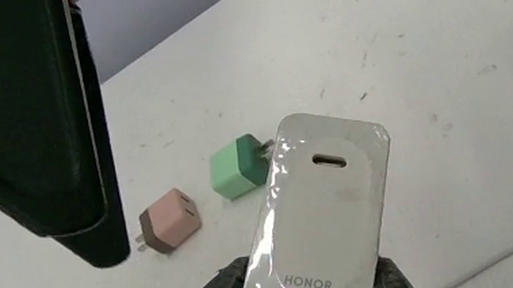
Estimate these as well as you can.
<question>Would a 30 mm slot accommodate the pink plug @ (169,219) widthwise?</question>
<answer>No</answer>
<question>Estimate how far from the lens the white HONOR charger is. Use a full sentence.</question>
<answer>Seen from the camera, the white HONOR charger lies at a depth of 123 mm.</answer>
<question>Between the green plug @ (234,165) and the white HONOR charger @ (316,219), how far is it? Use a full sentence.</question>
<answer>Measured point to point, the white HONOR charger and the green plug @ (234,165) are 333 mm apart.</answer>
